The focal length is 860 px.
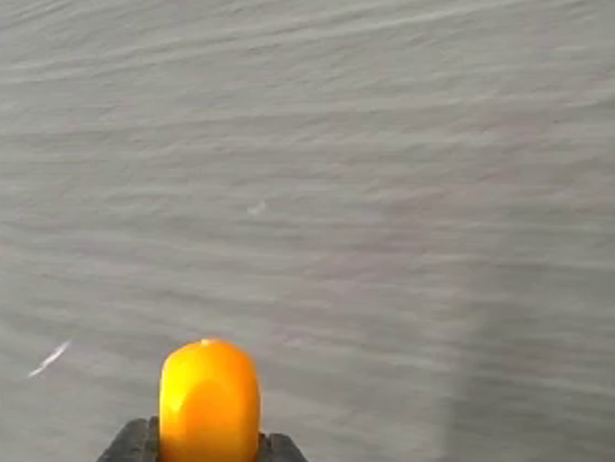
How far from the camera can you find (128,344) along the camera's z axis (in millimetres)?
288

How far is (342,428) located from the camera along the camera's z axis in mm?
225

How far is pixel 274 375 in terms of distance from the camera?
24.4 centimetres

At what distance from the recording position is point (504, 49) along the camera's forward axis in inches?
8.74

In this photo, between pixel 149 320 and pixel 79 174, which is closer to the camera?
pixel 149 320

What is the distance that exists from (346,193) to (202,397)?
0.127m

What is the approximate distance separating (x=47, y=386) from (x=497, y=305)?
0.600 ft

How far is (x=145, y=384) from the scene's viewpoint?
10.92 inches

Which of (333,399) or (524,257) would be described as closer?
(524,257)

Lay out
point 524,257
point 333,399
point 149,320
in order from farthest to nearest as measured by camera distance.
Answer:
1. point 149,320
2. point 333,399
3. point 524,257

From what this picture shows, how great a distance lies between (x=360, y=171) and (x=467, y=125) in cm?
3.3

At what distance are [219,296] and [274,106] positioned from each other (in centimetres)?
6.0

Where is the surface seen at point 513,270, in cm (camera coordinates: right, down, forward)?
(4.7, 1.0, 20.5)

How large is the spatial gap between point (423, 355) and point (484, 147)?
5.3 centimetres

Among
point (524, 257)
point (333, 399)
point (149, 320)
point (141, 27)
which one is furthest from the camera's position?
point (141, 27)

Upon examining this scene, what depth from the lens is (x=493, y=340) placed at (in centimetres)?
20.4

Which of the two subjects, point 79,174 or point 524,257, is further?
point 79,174

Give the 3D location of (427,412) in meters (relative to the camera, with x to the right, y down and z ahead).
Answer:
(0.029, 0.045, 0.210)

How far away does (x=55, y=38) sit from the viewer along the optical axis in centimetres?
36.0

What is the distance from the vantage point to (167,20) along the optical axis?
1.027 feet

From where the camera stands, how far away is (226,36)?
29.1 centimetres

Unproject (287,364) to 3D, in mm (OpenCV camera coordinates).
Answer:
(-6, 38, 242)
